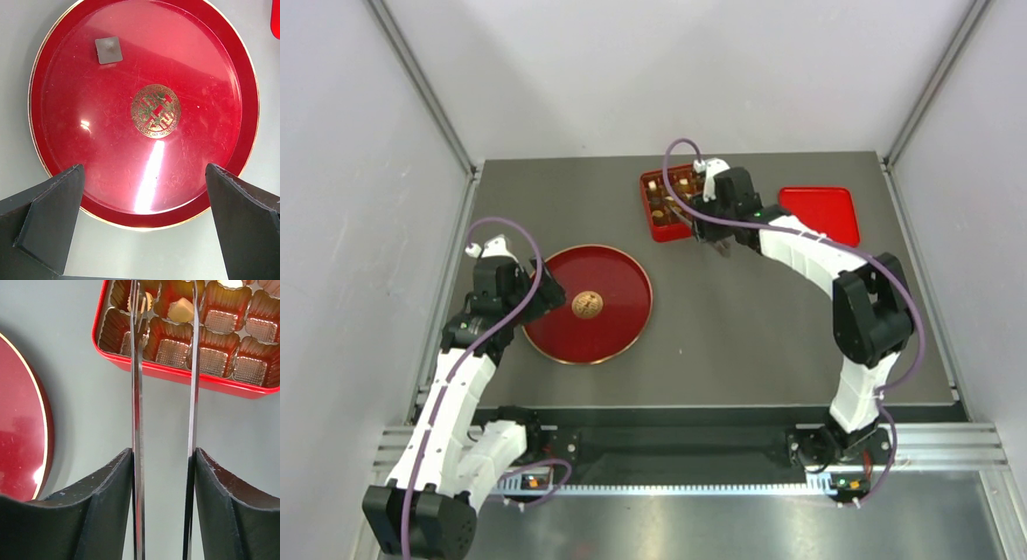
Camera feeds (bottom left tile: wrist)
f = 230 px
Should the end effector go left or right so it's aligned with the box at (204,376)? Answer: right
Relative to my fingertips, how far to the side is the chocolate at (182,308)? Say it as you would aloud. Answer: two centimetres right
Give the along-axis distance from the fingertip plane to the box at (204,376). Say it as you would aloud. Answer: eight centimetres
